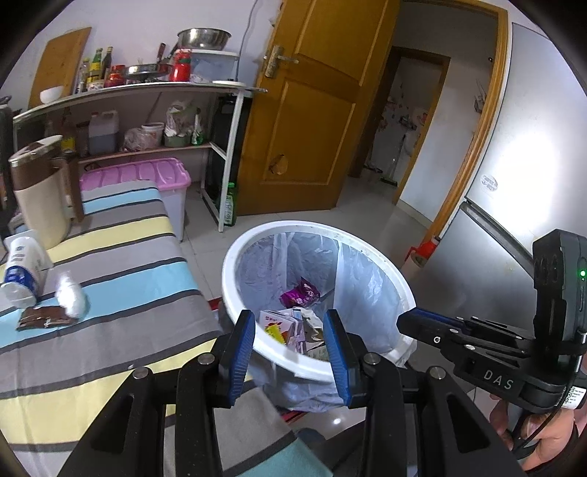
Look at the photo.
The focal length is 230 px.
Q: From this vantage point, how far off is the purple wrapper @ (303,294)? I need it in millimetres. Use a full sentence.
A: The purple wrapper @ (303,294) has a depth from the camera of 384 mm.
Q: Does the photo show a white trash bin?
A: yes
